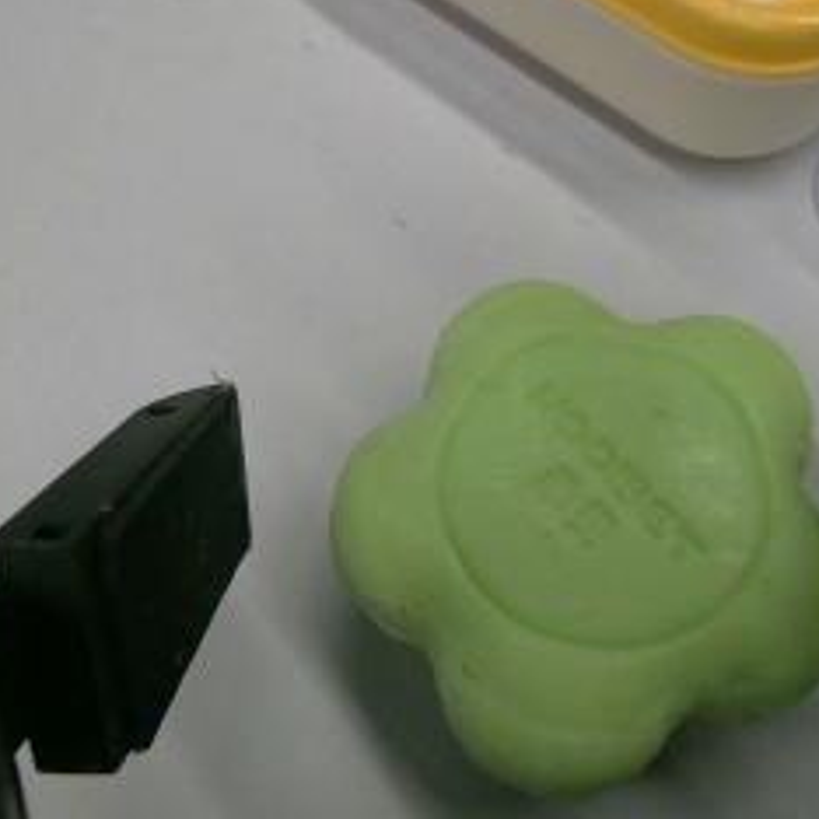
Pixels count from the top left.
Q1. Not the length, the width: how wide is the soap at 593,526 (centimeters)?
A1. Approximately 5.9 cm.

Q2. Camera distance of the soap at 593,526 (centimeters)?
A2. Approximately 8.5 cm.

